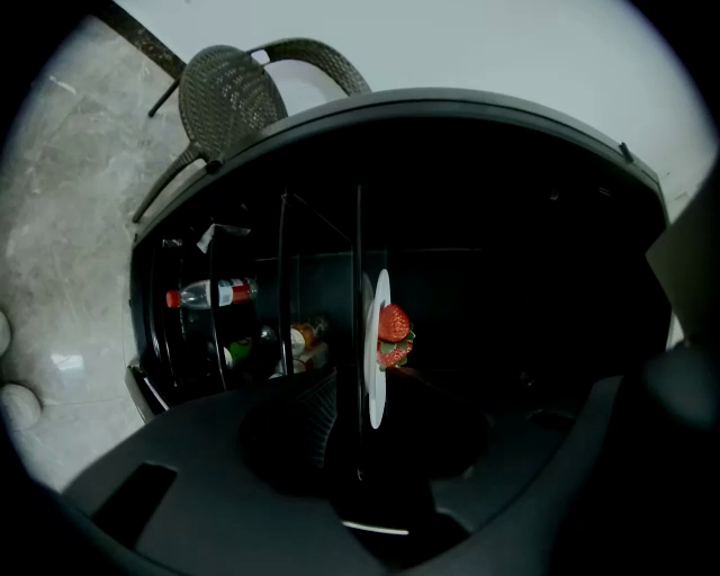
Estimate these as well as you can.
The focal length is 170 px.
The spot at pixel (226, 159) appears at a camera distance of 109 mm.
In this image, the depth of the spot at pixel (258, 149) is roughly 98 mm.
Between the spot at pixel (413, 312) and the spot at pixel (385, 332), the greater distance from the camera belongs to the spot at pixel (413, 312).
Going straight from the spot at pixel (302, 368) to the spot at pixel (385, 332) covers 242 mm.
